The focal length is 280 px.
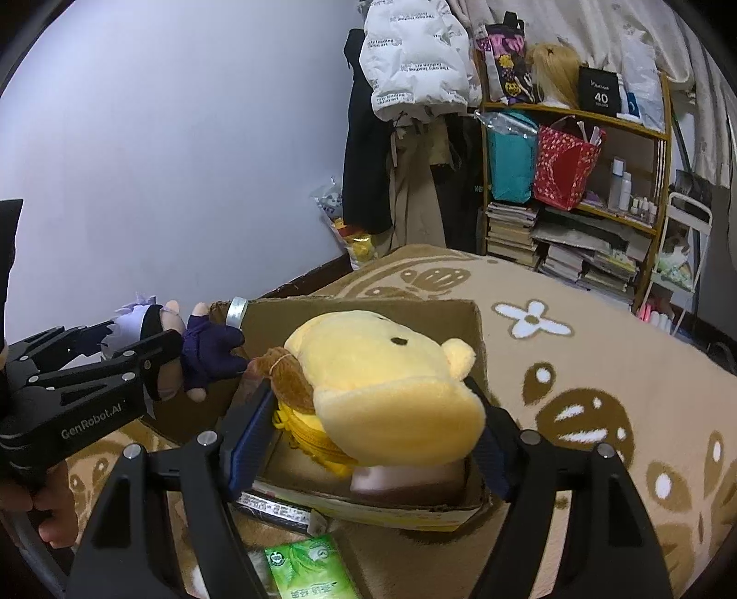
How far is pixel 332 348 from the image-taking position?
0.102 metres

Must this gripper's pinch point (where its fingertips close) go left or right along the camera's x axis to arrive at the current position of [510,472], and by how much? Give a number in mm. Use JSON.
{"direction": "right", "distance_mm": 37}

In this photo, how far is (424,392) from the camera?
72mm

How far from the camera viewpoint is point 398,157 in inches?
36.38

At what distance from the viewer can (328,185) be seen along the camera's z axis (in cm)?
112.0

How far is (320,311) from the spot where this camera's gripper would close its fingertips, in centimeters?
11.4

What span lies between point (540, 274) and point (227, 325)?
1.548 ft

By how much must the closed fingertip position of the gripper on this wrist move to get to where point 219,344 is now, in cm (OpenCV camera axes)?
(-9.9, -1.1, 4.0)

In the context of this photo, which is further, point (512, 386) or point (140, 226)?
point (140, 226)

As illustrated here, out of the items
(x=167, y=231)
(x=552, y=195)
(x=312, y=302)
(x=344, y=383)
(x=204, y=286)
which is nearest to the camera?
(x=344, y=383)

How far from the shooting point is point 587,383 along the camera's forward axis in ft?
0.755

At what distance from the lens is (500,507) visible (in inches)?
6.53

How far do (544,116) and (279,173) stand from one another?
3.310 feet

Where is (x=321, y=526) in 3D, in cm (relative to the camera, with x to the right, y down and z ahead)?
(-3.5, 16.6, 16.4)

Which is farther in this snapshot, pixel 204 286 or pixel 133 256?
pixel 204 286

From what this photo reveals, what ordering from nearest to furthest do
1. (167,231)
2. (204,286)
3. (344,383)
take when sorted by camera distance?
(344,383)
(167,231)
(204,286)

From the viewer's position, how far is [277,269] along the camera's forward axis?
1.175m

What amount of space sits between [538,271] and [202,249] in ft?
4.215

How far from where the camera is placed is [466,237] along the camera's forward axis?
110.0cm

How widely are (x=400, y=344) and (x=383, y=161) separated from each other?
0.986 metres

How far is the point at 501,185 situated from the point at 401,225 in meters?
0.424

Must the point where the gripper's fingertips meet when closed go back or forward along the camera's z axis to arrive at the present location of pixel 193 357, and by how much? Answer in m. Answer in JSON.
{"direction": "forward", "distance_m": 0.027}

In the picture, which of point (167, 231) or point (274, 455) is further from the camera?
point (167, 231)

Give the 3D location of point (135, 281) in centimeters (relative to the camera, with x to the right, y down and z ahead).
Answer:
(-85.0, -9.1, 78.0)

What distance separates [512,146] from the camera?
2.359 feet

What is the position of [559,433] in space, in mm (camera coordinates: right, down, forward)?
(177, 118, 199)

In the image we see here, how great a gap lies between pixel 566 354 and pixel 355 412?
1.002 ft
